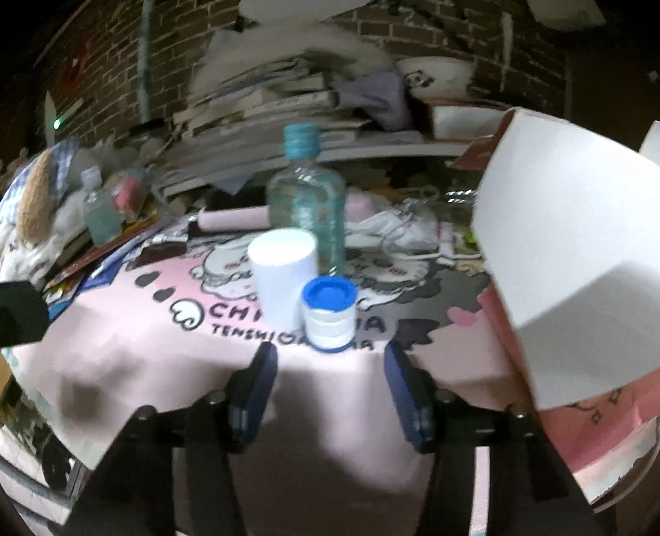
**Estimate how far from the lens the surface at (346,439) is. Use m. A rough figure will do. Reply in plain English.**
The surface at (346,439) is at a depth of 0.10 metres.

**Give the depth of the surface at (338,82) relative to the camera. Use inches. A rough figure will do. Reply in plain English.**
Seen from the camera, the surface at (338,82) lies at a depth of 11 inches.

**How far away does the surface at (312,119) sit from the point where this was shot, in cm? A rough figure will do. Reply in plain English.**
In this image, the depth of the surface at (312,119) is roughly 29 centimetres.

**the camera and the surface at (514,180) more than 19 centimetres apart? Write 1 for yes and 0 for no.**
0

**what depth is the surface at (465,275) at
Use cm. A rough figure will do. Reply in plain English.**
The distance from the camera to the surface at (465,275) is 20 centimetres.

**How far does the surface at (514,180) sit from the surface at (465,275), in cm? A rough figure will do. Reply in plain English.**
A straight line from the surface at (465,275) to the surface at (514,180) would be 13 centimetres long.

